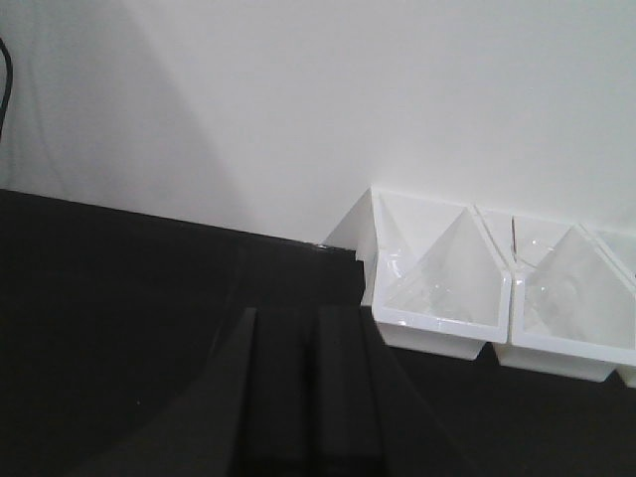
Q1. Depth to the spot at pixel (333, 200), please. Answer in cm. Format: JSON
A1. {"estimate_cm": 74}

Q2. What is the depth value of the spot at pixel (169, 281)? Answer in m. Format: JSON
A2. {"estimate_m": 0.64}

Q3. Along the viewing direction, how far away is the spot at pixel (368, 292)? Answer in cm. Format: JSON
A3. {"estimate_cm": 60}

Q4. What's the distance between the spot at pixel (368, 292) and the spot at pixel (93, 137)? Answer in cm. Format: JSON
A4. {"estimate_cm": 45}

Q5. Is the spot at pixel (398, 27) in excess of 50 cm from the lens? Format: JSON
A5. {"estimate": true}

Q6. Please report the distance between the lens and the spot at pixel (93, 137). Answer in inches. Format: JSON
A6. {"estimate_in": 28}

